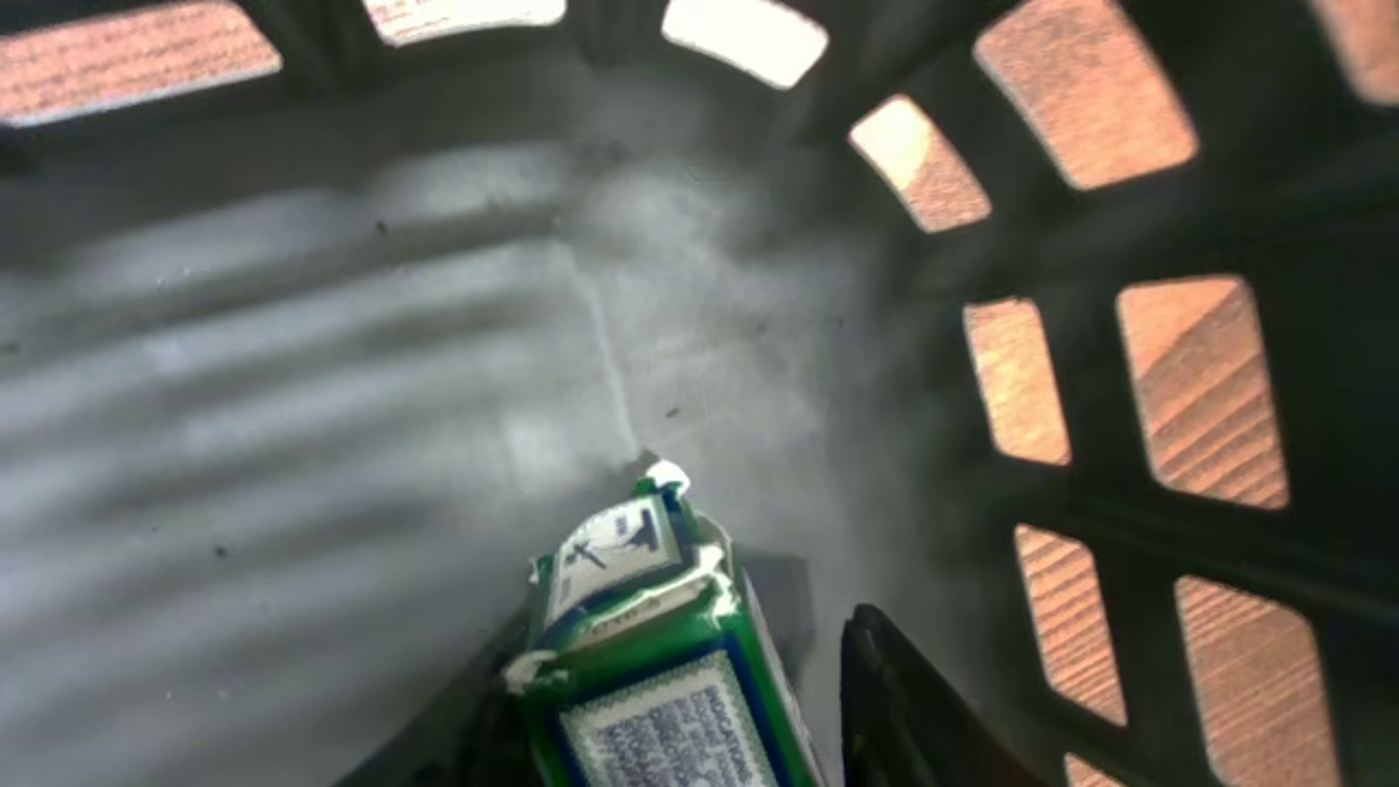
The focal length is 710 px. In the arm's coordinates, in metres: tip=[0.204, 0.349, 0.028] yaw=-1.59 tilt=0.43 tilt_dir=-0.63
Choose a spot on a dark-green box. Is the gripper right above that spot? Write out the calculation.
Dark-green box: at (648, 680)
Going straight down, the gripper lands at: (695, 645)
Offset right in the picture ≈ -0.010 m
Offset up in the picture ≈ 0.005 m, after correcting for the viewing angle (in raw pixels, the point is below the landing spot)
Picture right, in the arm's axes = (cos(yaw), sin(yaw)) = (cos(-1.59), sin(-1.59)) = (-0.019, -1.000)
Picture up, in the arm's axes = (-sin(yaw), cos(yaw)) = (1.000, -0.019)
Move = offset right × picture right + offset up × picture up = -0.010 × (-0.019, -1.000) + 0.005 × (1.000, -0.019) = (0.005, 0.010) m
New position = tip + move = (0.204, 0.349) + (0.005, 0.010) = (0.209, 0.359) m
Distance to move = √(0.005² + 0.010²) = 0.011 m
Lined up (within 0.02 m)? 0.011 < 0.02, so yes
